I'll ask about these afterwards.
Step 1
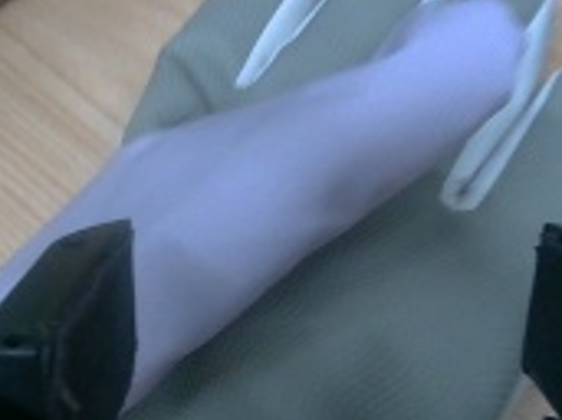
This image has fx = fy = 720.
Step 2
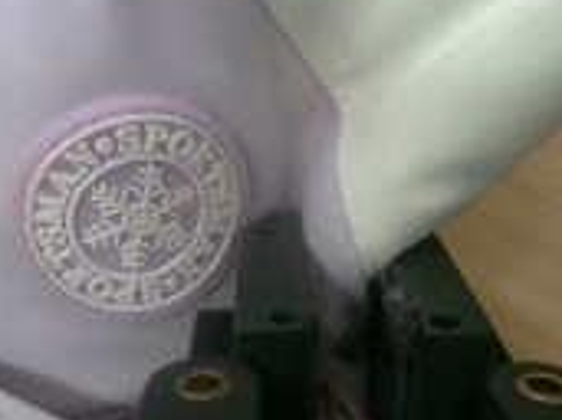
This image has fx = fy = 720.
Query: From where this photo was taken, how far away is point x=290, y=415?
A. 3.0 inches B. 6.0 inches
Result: A
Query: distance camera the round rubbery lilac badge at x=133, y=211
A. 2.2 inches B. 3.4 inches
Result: B
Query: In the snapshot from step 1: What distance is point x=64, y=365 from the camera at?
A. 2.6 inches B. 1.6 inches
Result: A
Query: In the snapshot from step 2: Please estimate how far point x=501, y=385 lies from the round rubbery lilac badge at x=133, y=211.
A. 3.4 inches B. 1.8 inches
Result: B
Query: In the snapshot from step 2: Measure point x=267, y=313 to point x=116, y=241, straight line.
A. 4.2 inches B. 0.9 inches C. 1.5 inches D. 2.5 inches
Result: B
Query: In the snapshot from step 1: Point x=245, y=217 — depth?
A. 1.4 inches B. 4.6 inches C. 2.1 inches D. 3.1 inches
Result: B
